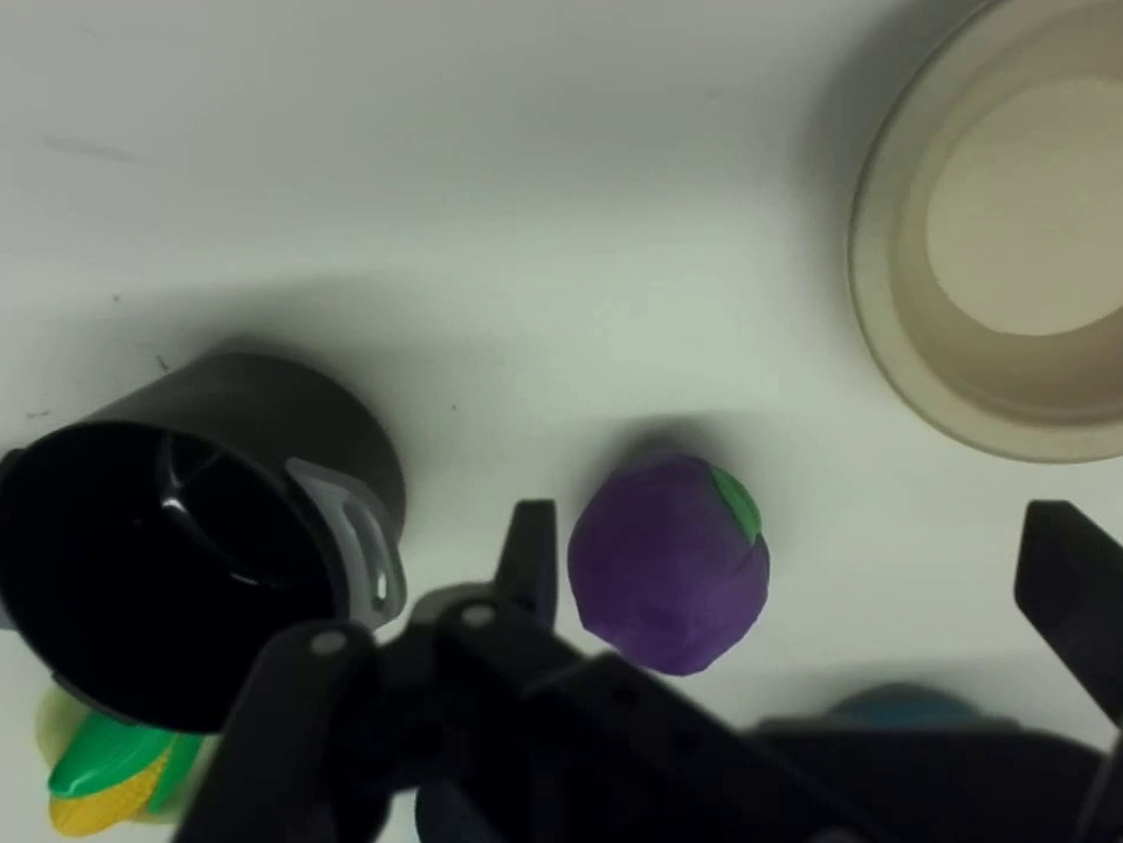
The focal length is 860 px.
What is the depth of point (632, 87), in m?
0.29
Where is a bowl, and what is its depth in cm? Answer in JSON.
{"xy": [1060, 212], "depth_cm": 30.0}
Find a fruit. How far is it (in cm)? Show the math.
Pixel: (668, 567)
Edge pixels: (587, 502), (756, 620)
Span in pixels = sqrt((756 - 587)^2 + (620 - 502)^2) = 206 px
Physical span ≈ 7.1 cm
Depth = focal length * physical span / span in pixels = 860 * 7.1 / 206 = 29.6 cm
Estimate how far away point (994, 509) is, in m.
0.35
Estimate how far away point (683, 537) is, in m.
0.28
